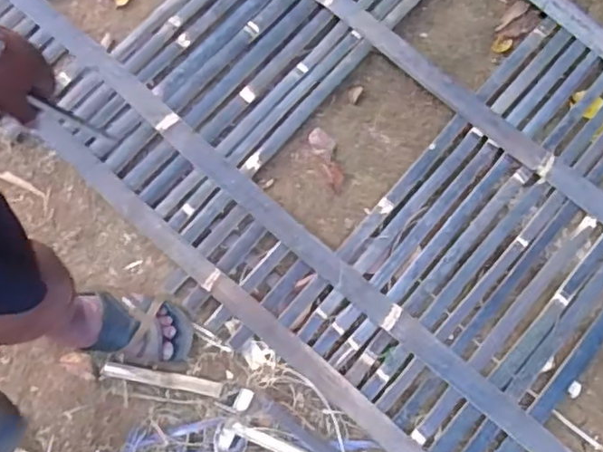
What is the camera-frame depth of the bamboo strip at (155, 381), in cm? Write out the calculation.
Edge pixels: (100, 367), (223, 391)
Physical size across the view: about 22.0 cm
Apparent size = sqrt((223 - 100)^2 + (391 - 367)^2) = 125 px
Focal length: about 620 px
Depth = focal length * physical size / apparent size = 620 * 22.0 / 125 = 109.1 cm
